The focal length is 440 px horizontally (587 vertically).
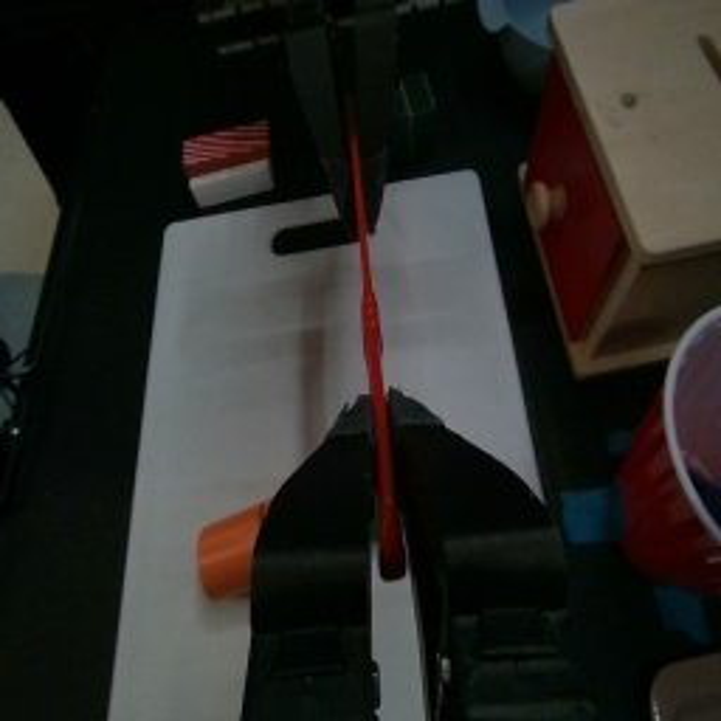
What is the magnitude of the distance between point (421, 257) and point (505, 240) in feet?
0.227

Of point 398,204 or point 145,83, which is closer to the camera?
point 398,204

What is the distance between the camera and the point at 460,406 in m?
0.310

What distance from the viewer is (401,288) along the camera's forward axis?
0.349 m

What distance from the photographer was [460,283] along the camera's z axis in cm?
34.7

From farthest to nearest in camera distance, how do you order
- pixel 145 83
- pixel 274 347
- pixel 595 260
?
1. pixel 145 83
2. pixel 274 347
3. pixel 595 260

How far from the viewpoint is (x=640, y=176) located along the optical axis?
23.0 cm

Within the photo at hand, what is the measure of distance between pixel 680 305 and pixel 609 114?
98mm

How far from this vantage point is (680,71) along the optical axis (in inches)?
10.01

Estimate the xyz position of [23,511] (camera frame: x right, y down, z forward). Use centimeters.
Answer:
(-24.1, 8.1, 31.1)

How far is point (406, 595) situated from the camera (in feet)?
0.883

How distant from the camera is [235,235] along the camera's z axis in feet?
1.254

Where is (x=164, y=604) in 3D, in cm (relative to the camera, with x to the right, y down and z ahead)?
(-12.5, 11.6, 27.7)

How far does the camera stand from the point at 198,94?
1.524 feet

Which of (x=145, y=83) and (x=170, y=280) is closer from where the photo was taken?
(x=170, y=280)

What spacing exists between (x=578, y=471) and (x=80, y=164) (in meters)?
0.489

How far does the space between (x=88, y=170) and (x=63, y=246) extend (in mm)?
72
